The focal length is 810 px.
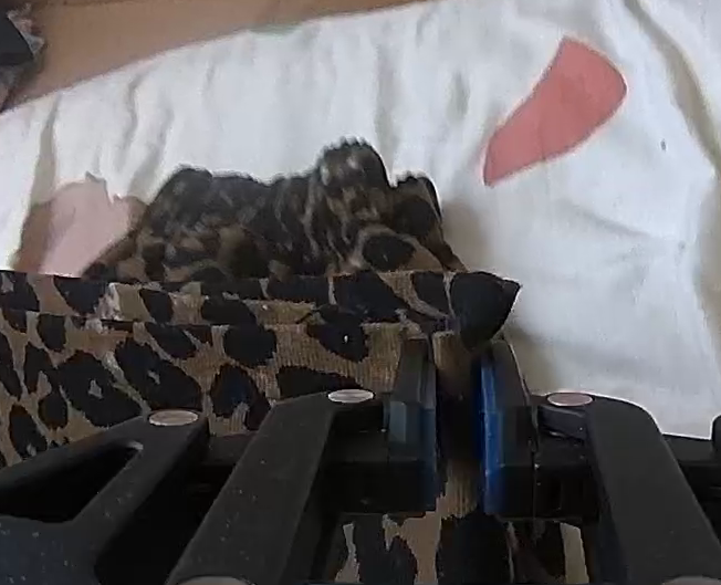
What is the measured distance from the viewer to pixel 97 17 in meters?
0.69

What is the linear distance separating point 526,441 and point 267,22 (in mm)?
494

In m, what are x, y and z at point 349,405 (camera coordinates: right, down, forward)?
(-0.001, 0.014, 0.099)

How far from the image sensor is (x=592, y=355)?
0.28 meters

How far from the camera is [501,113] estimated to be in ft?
1.21

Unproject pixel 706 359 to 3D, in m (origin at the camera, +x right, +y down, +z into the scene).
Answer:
(0.112, 0.025, 0.255)

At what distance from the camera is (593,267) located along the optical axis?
0.983 feet

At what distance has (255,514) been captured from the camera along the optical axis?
7.3 centimetres

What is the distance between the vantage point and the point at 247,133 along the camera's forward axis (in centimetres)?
44.2

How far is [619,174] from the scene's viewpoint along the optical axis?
31.6cm

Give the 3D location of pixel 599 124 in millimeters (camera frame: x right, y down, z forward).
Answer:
(101, -70, 335)

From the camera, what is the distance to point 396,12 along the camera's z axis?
1.478 ft

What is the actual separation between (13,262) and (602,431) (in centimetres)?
45.2

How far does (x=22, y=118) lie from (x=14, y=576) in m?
0.59

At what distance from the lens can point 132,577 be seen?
7.0 centimetres
